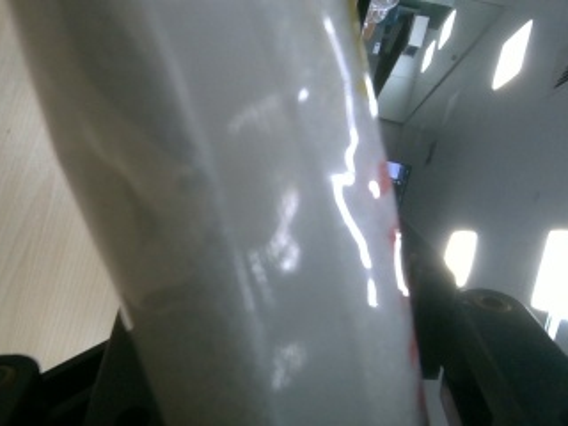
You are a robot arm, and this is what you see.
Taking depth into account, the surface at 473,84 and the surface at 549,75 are 70.9 cm apart.
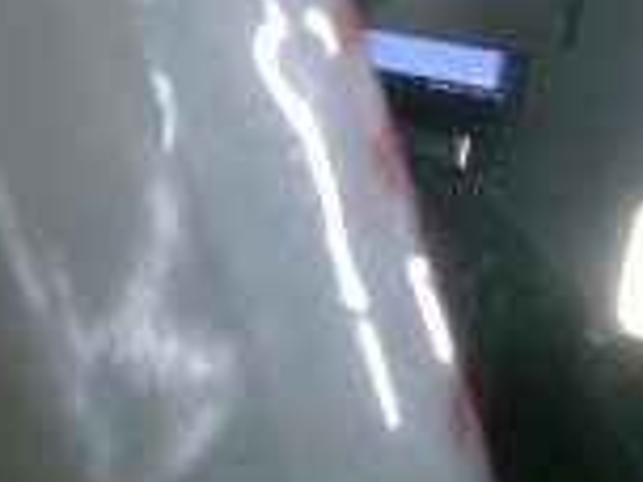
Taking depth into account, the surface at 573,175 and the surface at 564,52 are 50.9 cm apart.
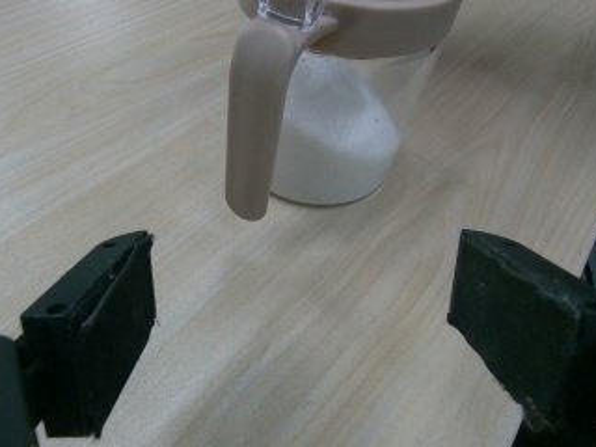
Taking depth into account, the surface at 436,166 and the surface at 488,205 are 3.3 cm apart.
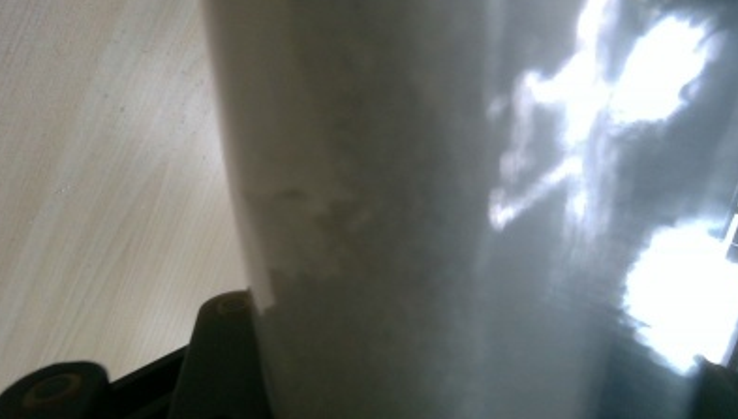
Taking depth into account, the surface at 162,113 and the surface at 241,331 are 19.9 cm apart.
